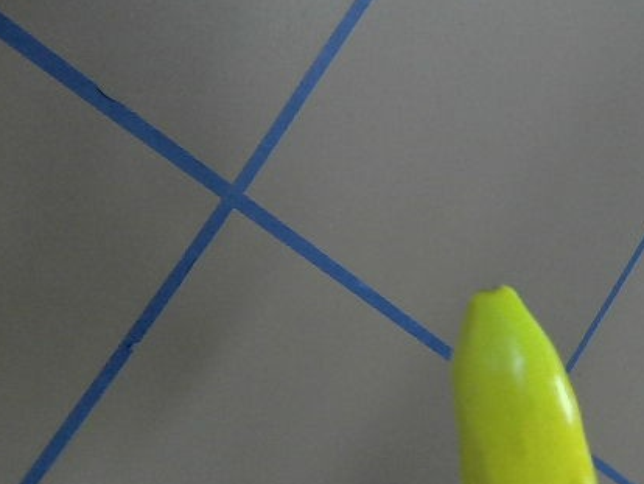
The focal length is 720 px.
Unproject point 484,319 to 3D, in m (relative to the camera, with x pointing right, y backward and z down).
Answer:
(0.047, -0.210, 0.022)

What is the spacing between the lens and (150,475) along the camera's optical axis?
0.457 meters

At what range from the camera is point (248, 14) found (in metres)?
0.401

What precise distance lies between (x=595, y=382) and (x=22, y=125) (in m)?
0.571

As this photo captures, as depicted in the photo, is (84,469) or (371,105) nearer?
(84,469)

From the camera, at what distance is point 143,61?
0.378 m

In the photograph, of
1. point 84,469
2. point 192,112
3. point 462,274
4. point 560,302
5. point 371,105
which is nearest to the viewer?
point 192,112

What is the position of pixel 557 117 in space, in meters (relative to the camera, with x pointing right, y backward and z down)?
(0.187, -0.566, -0.099)

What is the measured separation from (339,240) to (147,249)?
133 millimetres

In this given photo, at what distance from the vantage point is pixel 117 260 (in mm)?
403

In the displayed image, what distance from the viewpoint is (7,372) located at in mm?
388

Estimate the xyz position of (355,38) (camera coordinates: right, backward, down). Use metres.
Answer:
(0.021, -0.444, -0.127)

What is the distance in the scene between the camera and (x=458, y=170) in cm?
52.4

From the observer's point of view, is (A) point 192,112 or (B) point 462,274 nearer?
(A) point 192,112

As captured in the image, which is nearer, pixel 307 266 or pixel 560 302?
pixel 307 266

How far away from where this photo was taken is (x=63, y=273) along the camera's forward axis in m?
0.389

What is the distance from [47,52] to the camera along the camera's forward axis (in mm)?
351

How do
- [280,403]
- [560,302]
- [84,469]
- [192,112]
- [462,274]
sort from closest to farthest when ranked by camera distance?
1. [192,112]
2. [84,469]
3. [280,403]
4. [462,274]
5. [560,302]

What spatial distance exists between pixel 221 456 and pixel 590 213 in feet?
1.212

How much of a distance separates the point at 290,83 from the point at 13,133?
0.517 feet

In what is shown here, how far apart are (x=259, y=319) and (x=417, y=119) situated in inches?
6.78

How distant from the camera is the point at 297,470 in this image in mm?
524

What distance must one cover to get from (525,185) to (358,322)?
17.7cm
